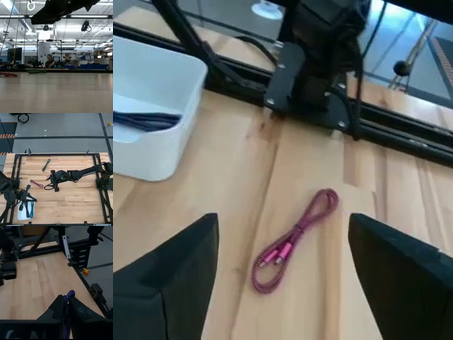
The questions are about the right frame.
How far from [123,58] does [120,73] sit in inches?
0.94

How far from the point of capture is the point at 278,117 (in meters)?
0.457

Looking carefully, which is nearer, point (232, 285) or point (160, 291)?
point (160, 291)

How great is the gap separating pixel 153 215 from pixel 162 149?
2.67 inches

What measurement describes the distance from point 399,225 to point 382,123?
191 mm

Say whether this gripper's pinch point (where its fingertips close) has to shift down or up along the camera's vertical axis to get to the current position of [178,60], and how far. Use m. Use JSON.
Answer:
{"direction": "up", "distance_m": 0.151}

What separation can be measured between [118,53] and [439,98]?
2.622 metres

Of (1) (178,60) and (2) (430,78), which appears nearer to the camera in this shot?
(1) (178,60)

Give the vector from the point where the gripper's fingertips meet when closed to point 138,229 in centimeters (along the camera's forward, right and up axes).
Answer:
(17.3, -14.1, -3.8)

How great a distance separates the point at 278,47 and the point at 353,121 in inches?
8.87

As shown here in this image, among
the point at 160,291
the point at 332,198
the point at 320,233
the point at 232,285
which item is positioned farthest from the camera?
the point at 332,198

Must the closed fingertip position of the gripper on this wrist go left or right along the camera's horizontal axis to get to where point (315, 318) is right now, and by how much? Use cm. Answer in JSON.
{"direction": "right", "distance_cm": 2.7}

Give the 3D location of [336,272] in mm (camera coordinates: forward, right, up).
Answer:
(315, 54, -105)

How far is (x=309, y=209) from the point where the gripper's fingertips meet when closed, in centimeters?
24.2

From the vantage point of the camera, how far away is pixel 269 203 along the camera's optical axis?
34.9 cm

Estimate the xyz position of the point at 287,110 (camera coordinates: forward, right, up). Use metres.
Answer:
(0.436, 0.005, 0.085)

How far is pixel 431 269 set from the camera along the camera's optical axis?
6.8cm

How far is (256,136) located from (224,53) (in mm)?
207

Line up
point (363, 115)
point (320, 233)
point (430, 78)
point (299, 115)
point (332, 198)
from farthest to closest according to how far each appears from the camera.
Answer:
point (430, 78) > point (363, 115) > point (299, 115) > point (332, 198) > point (320, 233)

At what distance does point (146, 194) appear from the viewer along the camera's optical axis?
310mm

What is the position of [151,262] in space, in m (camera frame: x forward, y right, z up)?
(0.065, -0.029, -0.021)

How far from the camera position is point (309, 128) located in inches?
18.14

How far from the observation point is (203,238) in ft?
0.264

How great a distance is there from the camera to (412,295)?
0.073m

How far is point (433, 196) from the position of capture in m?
0.437

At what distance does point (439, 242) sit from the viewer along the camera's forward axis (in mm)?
384

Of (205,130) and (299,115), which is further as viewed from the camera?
(299,115)
